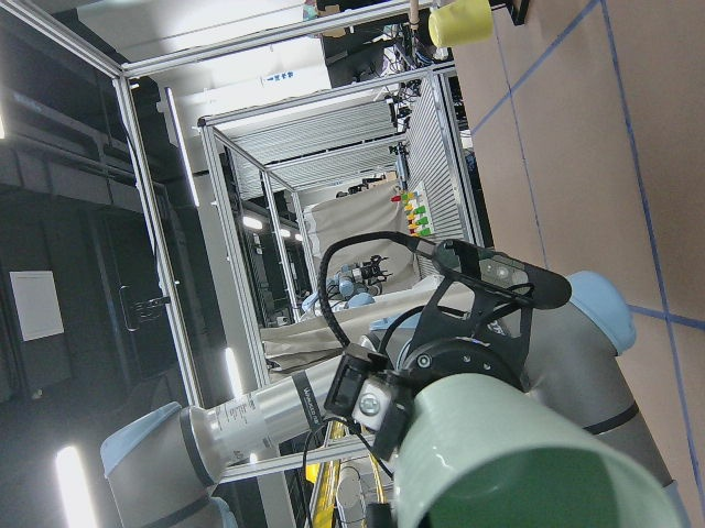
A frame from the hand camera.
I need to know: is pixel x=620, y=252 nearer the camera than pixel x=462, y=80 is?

Yes.

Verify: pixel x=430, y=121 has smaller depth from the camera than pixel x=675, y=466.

No.

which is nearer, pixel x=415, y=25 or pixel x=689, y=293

Pixel x=689, y=293.

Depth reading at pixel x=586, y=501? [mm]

168 mm.

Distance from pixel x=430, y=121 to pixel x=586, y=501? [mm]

2186 mm.

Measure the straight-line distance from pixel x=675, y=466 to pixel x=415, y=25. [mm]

812 mm.

